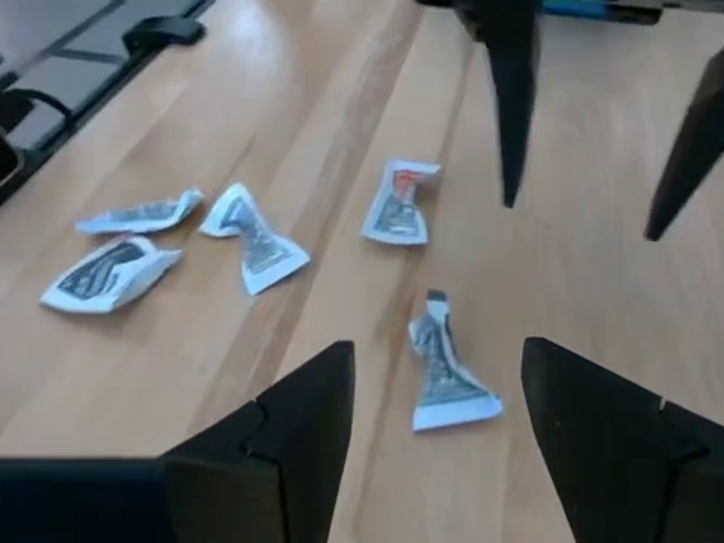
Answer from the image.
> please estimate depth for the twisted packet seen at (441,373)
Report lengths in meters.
0.19 meters, roughly.
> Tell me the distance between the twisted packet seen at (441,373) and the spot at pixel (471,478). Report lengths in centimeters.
Roughly 4 centimeters.
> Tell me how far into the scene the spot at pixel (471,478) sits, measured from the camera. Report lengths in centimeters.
Somewhere near 17 centimeters.
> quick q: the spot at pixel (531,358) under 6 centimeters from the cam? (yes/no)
No
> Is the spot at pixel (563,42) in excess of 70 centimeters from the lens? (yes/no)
No
